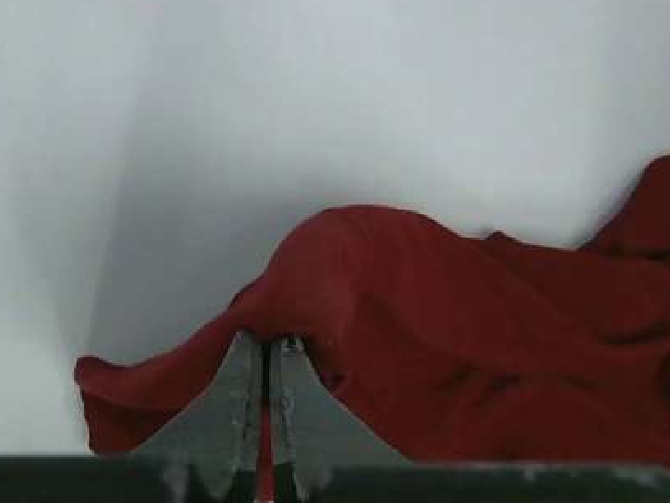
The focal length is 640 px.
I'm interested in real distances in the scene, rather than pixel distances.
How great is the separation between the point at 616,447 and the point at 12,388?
400 millimetres

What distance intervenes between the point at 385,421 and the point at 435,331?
67 mm

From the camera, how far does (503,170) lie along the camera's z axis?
1.561 feet

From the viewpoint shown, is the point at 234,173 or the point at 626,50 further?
the point at 626,50

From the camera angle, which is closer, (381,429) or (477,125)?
(381,429)

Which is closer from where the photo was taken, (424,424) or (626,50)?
(424,424)

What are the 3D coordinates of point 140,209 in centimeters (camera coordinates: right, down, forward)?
(-13.0, -2.8, 41.4)

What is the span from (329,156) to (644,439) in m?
0.289

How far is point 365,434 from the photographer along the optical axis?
0.088 meters

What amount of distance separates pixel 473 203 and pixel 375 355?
138mm

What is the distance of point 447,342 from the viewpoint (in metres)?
0.412

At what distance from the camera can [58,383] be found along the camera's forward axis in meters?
0.389

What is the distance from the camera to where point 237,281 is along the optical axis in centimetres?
42.2

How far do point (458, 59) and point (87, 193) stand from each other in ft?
0.920

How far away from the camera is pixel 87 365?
388mm

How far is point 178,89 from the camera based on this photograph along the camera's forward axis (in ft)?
1.410

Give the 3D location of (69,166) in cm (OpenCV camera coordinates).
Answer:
(-17.6, -5.6, 40.7)

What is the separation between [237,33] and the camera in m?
0.444

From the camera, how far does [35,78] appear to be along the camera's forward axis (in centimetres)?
41.0

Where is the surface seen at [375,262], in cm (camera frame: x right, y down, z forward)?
(2.3, 0.6, 38.8)

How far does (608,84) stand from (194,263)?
338 mm
